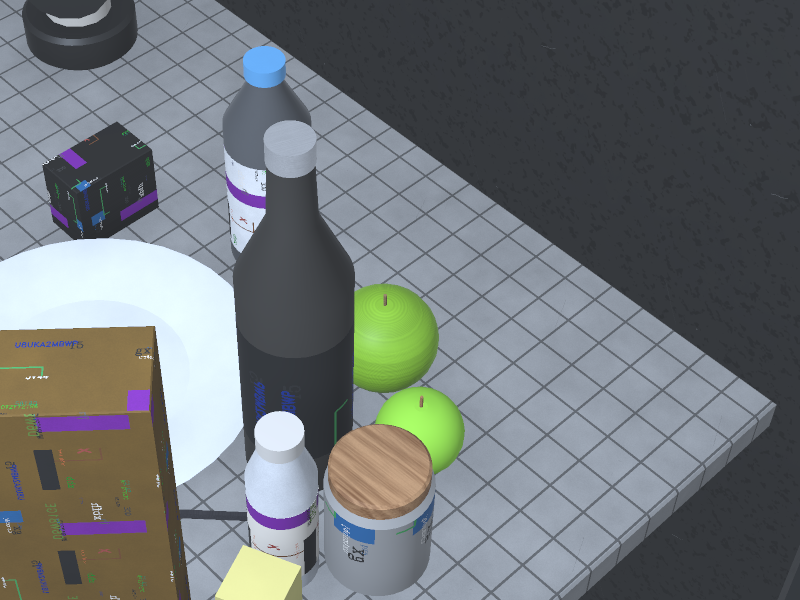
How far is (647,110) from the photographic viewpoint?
4.295 feet

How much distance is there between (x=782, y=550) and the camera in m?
1.495

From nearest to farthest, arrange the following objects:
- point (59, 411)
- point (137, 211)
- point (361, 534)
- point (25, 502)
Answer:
point (59, 411), point (25, 502), point (361, 534), point (137, 211)

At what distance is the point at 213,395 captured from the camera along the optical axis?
1140mm

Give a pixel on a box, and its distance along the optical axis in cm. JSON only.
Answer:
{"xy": [101, 184], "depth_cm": 120.9}

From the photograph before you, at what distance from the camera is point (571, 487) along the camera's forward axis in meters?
1.109

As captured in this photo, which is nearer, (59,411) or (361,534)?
(59,411)

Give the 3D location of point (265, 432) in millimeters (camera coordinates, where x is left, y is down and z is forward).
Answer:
(81, 80, 950)

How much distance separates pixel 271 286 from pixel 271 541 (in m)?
0.169

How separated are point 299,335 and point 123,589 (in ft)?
0.605

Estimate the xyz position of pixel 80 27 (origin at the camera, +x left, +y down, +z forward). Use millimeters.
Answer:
(277, -236, 1370)

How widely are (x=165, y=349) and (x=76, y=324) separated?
2.86 inches

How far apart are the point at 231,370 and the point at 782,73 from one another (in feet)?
1.524

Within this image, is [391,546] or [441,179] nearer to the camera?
[391,546]

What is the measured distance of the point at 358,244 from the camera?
4.126 feet

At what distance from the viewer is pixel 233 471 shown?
3.639 ft

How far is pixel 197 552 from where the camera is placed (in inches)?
41.91

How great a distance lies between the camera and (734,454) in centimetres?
116.1
